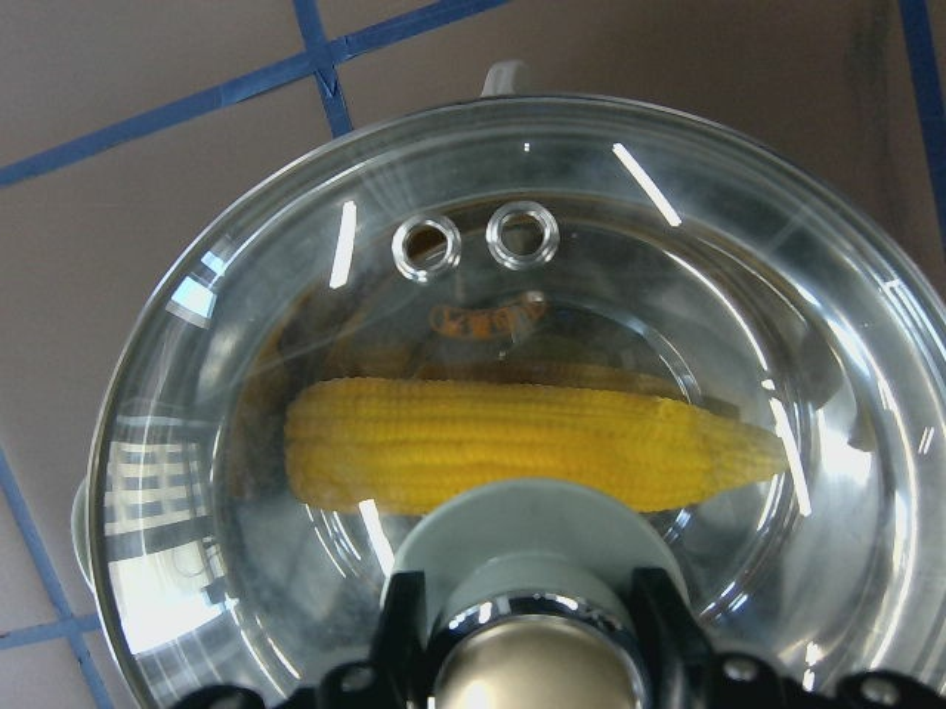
Prompt: How far should I advance the hand so its fingertips are level with the lid in cm? Digits only.
Response: 6.0

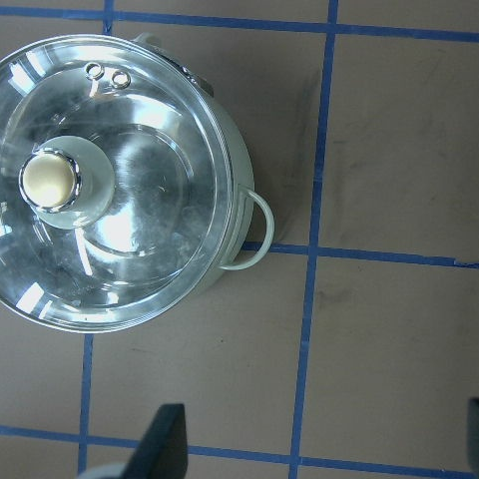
Prompt: How far should I advance the hand so its fingertips are level with the pot handle in cm? Digits only.
Response: 23.6

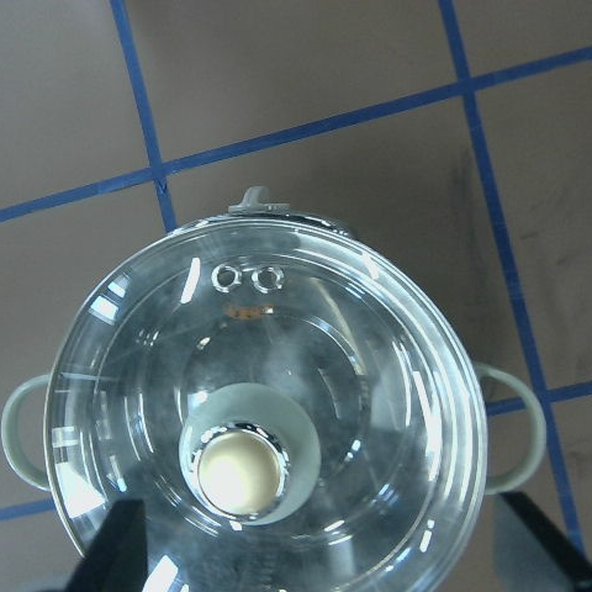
Prompt: How far should I advance the hand so its fingertips are level with the lid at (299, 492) in cm? Digits only.
Response: 10.7

